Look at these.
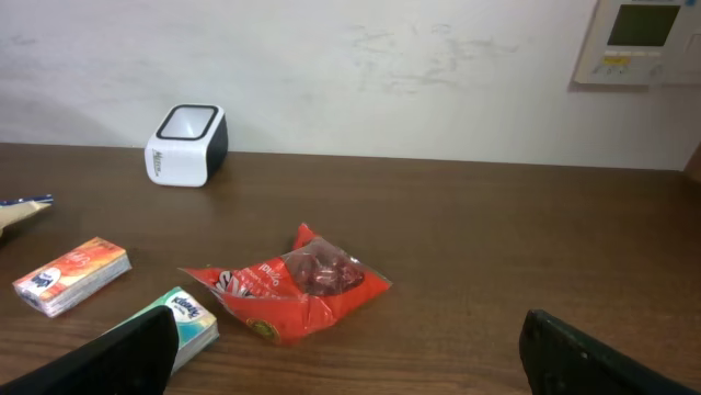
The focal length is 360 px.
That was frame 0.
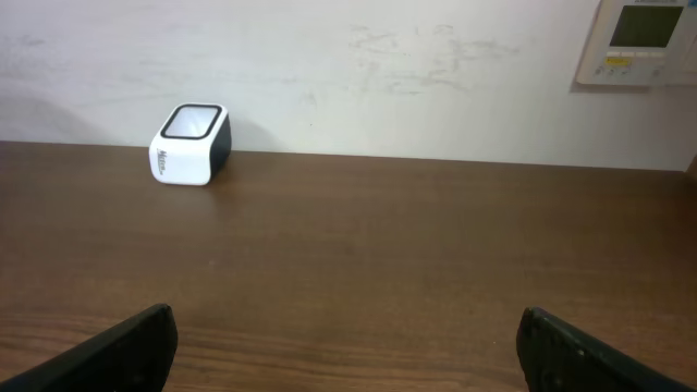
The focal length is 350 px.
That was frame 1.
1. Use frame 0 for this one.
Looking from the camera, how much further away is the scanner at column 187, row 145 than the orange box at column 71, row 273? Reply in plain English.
By about 18.6 centimetres.
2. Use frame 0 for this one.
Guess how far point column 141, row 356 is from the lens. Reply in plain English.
7.9 centimetres.
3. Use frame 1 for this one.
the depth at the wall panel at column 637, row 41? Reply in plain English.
I'd say 55.2 centimetres.
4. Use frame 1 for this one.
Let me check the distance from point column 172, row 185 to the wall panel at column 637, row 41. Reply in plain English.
Around 75.1 centimetres.
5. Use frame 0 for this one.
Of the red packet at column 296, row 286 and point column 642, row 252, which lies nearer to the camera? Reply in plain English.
The red packet at column 296, row 286 is nearer.
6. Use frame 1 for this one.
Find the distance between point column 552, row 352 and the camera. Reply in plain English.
7.9 centimetres.
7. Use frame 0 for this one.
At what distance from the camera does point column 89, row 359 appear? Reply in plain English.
Looks like 6.5 centimetres.
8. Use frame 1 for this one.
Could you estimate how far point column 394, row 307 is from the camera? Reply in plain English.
It's 32.2 centimetres away.
